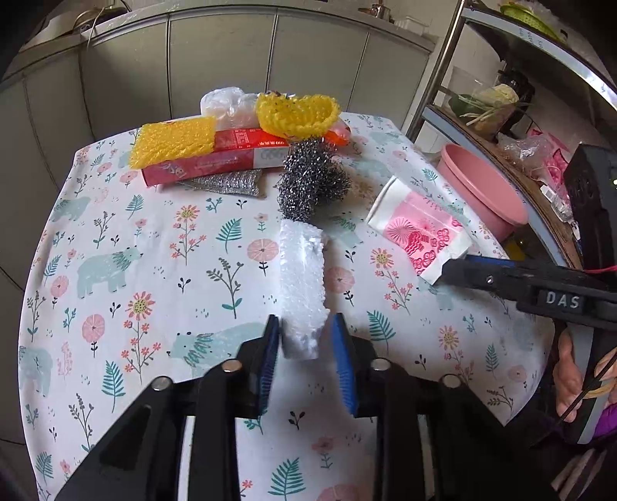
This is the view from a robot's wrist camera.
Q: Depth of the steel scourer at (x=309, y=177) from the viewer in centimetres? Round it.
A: 16 centimeters
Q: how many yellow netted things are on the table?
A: there are two yellow netted things on the table.
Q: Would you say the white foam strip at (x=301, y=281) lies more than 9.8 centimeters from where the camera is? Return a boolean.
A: true
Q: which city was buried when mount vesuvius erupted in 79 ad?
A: pompeii, along with nearby towns like herculaneum
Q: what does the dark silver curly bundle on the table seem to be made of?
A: it seems to be made of thin, shiny metal strands.
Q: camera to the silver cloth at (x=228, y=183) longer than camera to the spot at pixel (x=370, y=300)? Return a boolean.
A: true
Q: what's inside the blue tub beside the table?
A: the tub there is pink, not blue.
